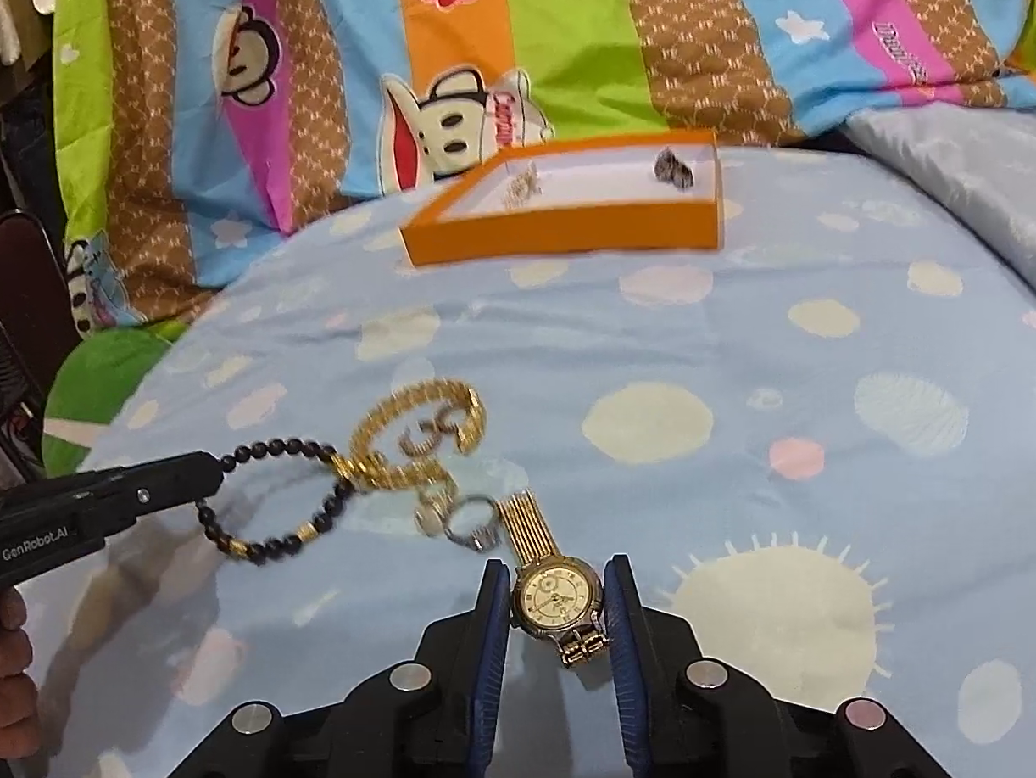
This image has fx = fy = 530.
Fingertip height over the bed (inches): 0.8
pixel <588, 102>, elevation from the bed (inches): 1.7
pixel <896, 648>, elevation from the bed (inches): 0.0
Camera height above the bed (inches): 5.4
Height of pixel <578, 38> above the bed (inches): 4.9
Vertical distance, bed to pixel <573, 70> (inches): 3.4
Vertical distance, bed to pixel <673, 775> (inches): 2.1
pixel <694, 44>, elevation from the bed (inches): 4.0
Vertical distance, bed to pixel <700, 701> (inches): 2.1
